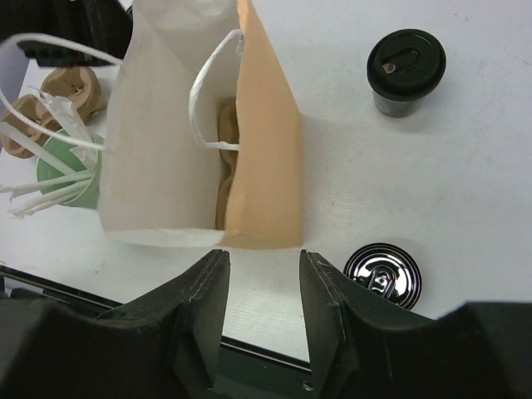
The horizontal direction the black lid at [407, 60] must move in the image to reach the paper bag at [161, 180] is left.
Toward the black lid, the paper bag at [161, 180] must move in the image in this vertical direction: up.
